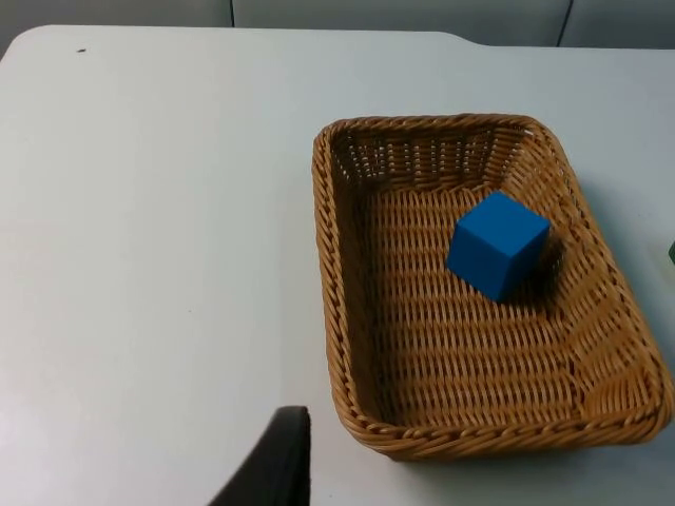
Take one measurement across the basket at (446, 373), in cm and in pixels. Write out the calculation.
Real size ≈ 19.7 cm
Edges: (323, 295), (618, 270)
Size in the image = √((618 - 323)² + (295 - 270)²) = 296 px
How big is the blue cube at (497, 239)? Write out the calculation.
Real size ≈ 6.9 cm
Edges: (469, 282), (522, 205)
Size in the image = √((522 - 469)² + (282 - 205)²) = 93 px
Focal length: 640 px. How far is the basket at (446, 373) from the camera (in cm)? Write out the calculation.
Depth = focal length × real size / size in the image = 640 × 19.7 / 296 = 42.6 cm
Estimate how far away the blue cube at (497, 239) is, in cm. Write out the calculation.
Depth = focal length × real size / size in the image = 640 × 6.9 / 93 = 47.5 cm
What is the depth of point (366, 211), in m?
0.552
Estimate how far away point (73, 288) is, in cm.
49.8
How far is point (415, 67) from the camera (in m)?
0.714
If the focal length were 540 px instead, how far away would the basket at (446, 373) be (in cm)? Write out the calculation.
Depth = focal length × real size / size in the image = 540 × 19.7 / 296 = 35.9 cm
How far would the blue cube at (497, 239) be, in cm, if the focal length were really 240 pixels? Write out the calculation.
Depth = focal length × real size / size in the image = 240 × 6.9 / 93 = 17.8 cm
